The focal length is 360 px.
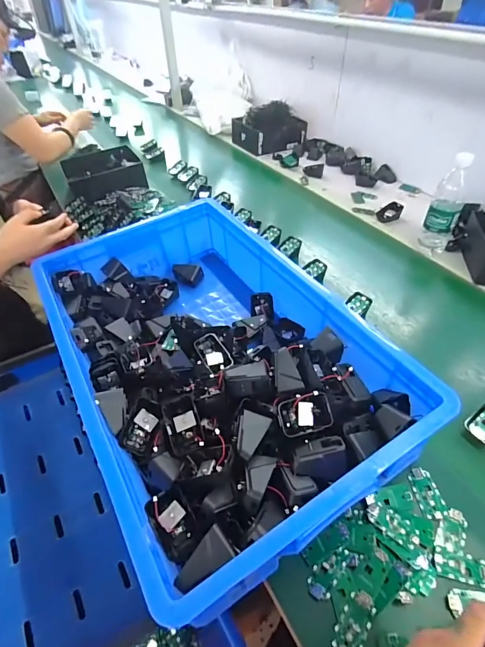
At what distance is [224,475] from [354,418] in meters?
0.197

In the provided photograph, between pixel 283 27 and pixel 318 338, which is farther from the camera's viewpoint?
pixel 283 27

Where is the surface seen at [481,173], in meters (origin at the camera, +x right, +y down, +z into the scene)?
(0.737, -0.464, 1.109)

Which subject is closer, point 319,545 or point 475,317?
point 319,545

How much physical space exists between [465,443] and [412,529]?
173 mm

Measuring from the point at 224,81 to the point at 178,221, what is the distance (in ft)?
4.398

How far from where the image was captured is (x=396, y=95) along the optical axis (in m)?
1.205

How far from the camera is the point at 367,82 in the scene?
1.234 meters

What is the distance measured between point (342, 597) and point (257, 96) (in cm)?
186.4

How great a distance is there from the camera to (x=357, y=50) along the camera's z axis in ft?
3.920

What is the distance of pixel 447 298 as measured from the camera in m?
0.856

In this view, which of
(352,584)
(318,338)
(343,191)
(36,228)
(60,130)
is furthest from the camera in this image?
(60,130)

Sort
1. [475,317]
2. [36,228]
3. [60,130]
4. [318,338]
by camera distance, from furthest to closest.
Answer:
[60,130] > [475,317] > [36,228] > [318,338]

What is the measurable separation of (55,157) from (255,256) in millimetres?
1054

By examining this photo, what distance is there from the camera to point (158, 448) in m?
0.460

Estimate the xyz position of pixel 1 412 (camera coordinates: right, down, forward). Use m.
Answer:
(-0.539, 0.199, 0.805)

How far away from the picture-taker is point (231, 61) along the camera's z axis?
1.692 metres

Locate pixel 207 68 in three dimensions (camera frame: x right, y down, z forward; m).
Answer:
(-0.171, -1.246, 1.758)

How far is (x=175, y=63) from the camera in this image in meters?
1.736

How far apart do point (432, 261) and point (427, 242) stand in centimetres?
7.3

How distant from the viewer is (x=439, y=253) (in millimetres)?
899

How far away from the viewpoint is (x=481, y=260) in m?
0.793

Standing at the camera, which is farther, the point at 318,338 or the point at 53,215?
the point at 53,215
